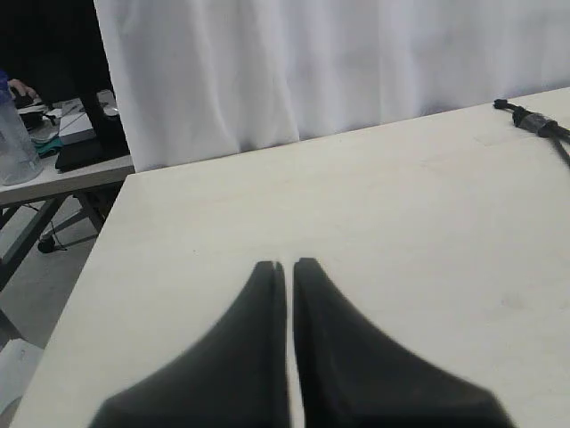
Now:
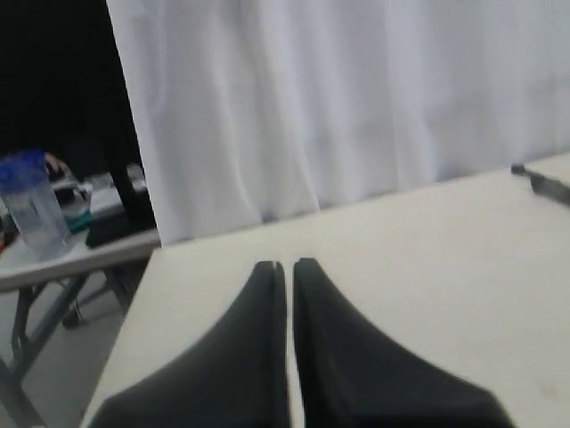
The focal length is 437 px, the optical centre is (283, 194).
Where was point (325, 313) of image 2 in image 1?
on the gripper
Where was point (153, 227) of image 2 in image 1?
[126, 153]
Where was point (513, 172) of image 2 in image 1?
[496, 107]
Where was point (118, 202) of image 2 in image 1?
[89, 127]
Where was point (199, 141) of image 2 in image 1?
[174, 61]
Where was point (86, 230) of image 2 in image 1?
[56, 154]
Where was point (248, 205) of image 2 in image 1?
[226, 133]
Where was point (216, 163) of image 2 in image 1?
[193, 87]
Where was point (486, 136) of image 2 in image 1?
[473, 69]
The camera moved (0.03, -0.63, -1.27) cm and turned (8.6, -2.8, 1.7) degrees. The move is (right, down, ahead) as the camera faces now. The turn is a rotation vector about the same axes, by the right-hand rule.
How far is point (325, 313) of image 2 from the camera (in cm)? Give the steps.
Match in image 1: it moves with the camera, so can't triangulate
Depth by eye ≈ 8.5 cm
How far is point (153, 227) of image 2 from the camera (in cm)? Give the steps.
Match in image 1: (126, 153)
Lens distortion: small
Without the rotation = (126, 153) rotated by (-8.6, 2.8, -1.7) degrees = (150, 223)
Parallax in y = 223 - 227 = -4 px, too small to triangulate
Depth by eye ≈ 77.8 cm
